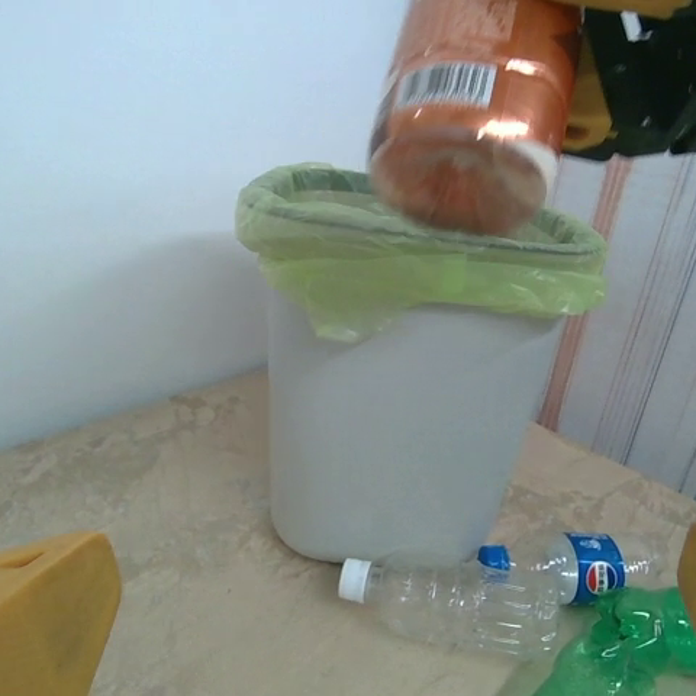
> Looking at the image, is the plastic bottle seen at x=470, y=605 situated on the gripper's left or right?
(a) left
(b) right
(b) right
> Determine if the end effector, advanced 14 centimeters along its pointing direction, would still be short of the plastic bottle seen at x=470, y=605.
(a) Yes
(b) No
(a) Yes
